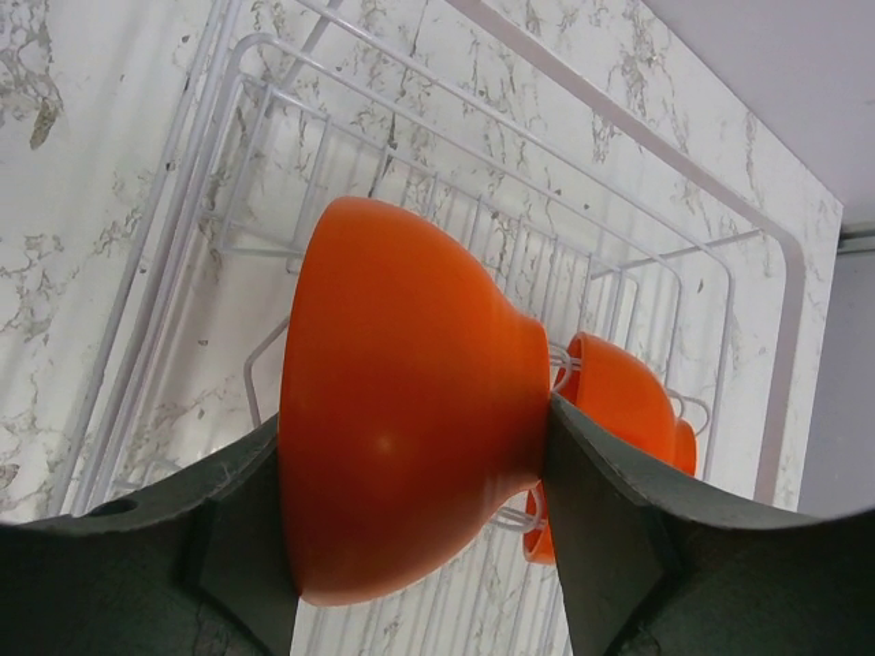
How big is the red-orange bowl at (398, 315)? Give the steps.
Actual size ≈ 8.5 cm
Edges: (389, 592), (435, 227)
Size in the image = √((435 - 389)² + (592 - 227)²) = 368 px
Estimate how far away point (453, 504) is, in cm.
11.2
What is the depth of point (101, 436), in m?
0.216
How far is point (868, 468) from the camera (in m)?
0.540
